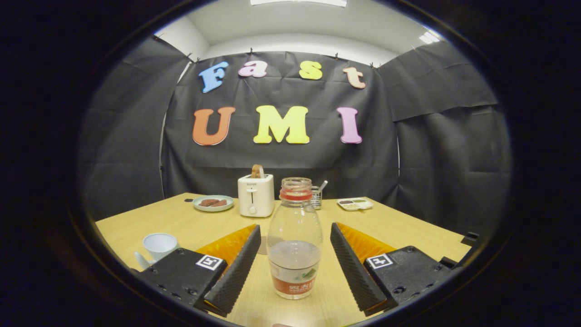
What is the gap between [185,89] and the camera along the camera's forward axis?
82.0 cm

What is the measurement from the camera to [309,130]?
916 millimetres

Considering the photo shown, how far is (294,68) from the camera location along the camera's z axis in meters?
0.942

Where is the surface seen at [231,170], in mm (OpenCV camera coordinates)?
(-383, 8, 849)

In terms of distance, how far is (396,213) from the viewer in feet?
1.681

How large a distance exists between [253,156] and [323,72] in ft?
3.173

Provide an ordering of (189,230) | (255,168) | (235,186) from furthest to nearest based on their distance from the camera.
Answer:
(235,186) > (255,168) > (189,230)

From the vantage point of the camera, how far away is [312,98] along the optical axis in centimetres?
94.6

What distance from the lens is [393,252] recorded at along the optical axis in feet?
0.216

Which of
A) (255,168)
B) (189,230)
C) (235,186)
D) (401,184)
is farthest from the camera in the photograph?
(401,184)

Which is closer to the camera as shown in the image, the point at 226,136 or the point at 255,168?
the point at 255,168

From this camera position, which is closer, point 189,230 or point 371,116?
point 189,230

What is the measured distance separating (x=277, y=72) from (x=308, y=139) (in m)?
0.693

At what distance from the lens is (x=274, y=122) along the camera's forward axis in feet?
2.945

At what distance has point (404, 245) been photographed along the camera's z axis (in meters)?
0.270

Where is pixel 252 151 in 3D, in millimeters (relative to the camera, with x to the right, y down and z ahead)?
(-258, -118, 868)

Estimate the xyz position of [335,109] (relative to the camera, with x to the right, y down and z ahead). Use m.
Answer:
(0.285, -0.479, 0.946)

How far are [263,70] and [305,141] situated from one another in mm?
772

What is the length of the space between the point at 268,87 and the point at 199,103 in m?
0.547

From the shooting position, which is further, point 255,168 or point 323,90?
point 323,90

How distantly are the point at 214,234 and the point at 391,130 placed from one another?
1.312 m

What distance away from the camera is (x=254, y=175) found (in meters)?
0.584

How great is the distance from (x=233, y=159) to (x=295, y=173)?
1.298 ft
